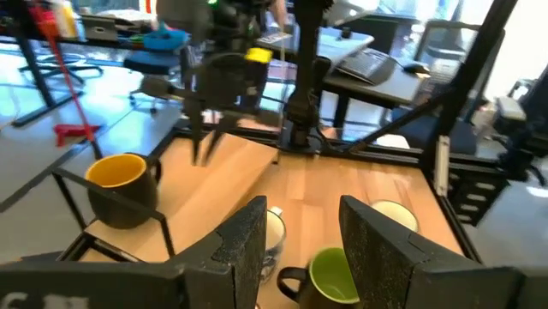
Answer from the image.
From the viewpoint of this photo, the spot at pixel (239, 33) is 324mm away.
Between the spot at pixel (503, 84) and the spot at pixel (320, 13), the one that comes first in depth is the spot at pixel (320, 13).
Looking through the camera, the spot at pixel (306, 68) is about 651mm away.
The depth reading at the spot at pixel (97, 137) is 2350mm.
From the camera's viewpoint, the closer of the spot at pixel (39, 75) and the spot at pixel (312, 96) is the spot at pixel (312, 96).
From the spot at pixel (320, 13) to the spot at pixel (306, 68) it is 123mm.
